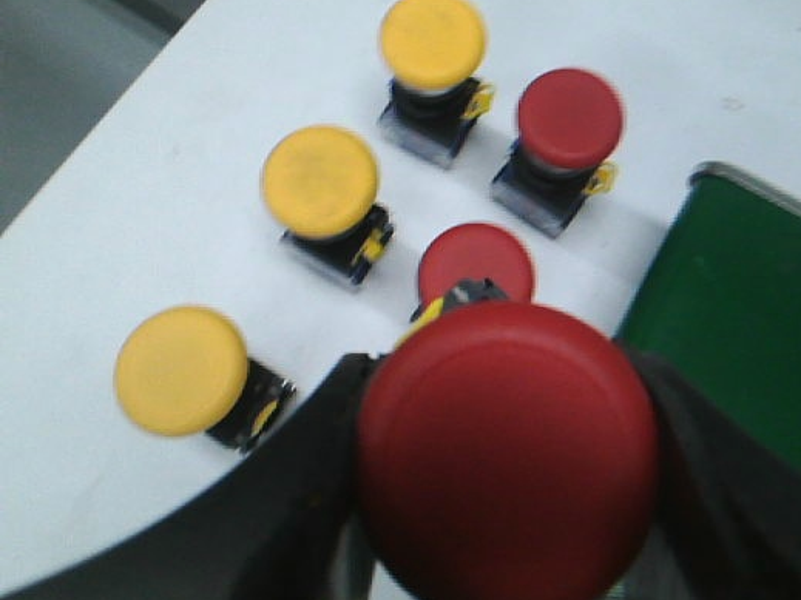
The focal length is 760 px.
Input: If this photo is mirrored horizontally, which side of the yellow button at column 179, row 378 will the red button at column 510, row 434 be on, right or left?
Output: left
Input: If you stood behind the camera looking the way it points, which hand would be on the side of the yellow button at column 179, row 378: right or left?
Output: left
